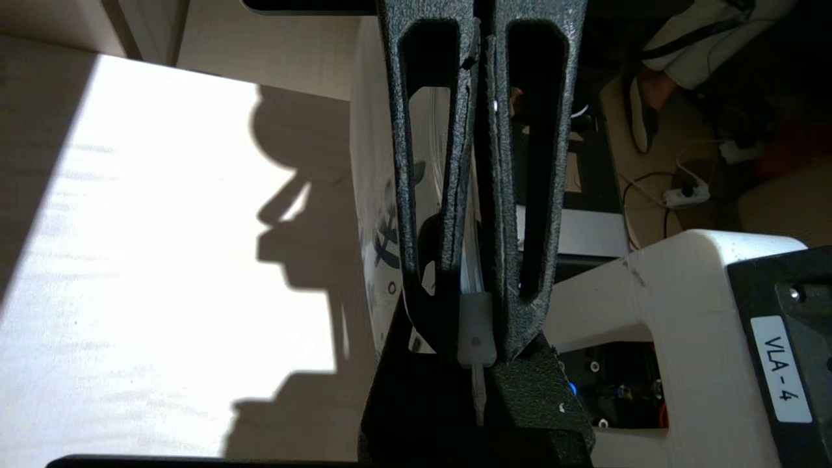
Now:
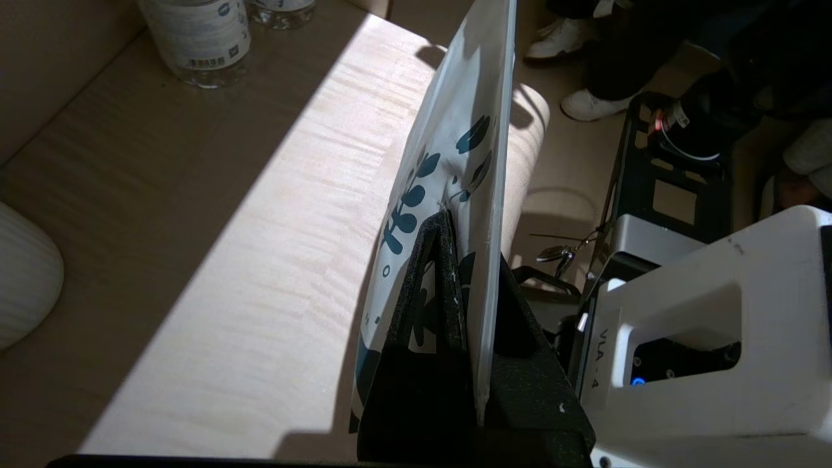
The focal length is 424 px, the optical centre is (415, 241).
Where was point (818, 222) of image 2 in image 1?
[722, 259]
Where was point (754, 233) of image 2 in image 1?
[651, 258]
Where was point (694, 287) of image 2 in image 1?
[600, 318]
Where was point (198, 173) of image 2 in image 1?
out of view
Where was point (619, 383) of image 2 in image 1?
hidden
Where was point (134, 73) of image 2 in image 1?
out of view
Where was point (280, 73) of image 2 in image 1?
out of view
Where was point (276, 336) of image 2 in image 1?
out of view
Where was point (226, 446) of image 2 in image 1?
out of view
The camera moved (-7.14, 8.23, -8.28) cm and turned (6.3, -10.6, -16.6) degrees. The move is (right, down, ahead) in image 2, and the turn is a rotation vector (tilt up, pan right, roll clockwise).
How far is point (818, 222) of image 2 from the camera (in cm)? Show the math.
Match in image 1: (722, 259)
Lens distortion: small
Without the rotation = (722, 259) rotated by (-6.3, 10.6, 16.6) degrees = (841, 431)
Parallax in y = 431 − 222 = 209 px
Pixels from centre = 431 − 241 = 190 px
Depth = (focal length × move down − pixels from centre × move ahead) ÷ parallax = (424 × 8.23 − 190 × (-8.28)) ÷ 209 = (3489.52 − (-1573.2)) ÷ 209 = 5062.72 ÷ 209 = 24.2 cm
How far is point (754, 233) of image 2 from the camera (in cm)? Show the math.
Match in image 1: (651, 258)
Lens distortion: small
Without the rotation = (651, 258) rotated by (-6.3, 10.6, 16.6) degrees = (747, 400)
Parallax in y = 400 − 233 = 167 px
Pixels from centre = 400 − 241 = 159 px
Depth = (focal length × move down − pixels from centre × move ahead) ÷ parallax = (424 × 8.23 − 159 × (-8.28)) ÷ 167 = (3489.52 − (-1316.52)) ÷ 167 = 4806.04 ÷ 167 = 28.8 cm
